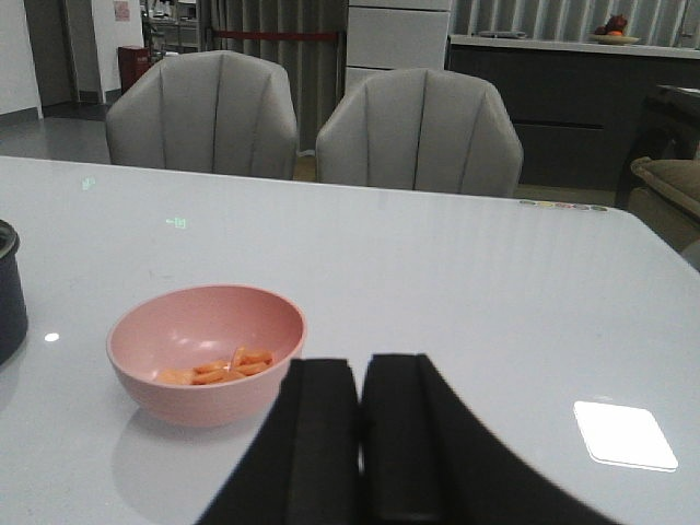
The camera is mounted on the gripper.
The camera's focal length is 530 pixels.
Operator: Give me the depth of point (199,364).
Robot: 0.423 m
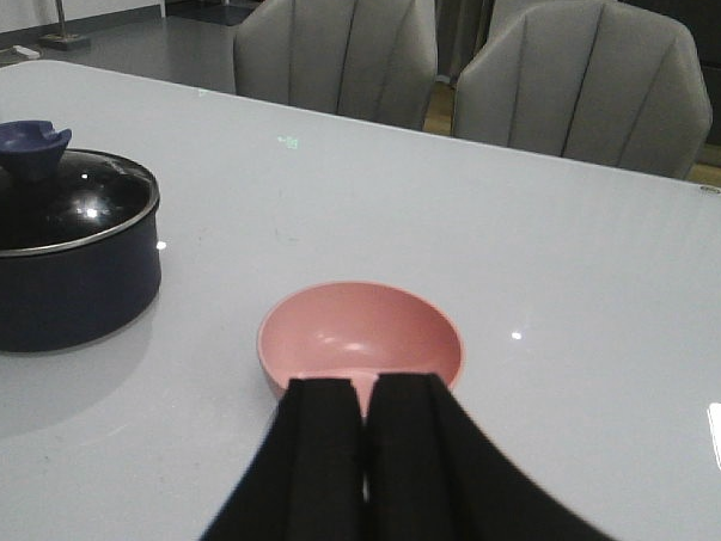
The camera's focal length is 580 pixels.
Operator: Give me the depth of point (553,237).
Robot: 0.654 m
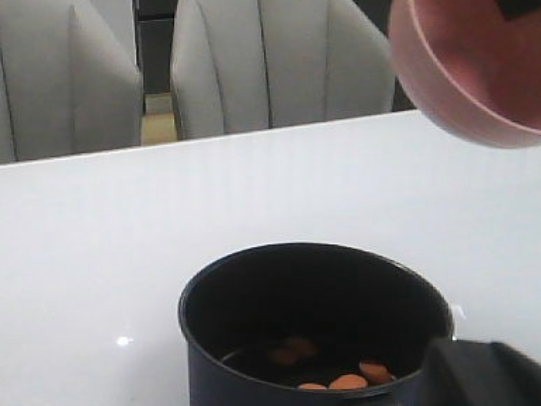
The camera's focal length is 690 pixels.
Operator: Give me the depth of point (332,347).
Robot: 0.528 m
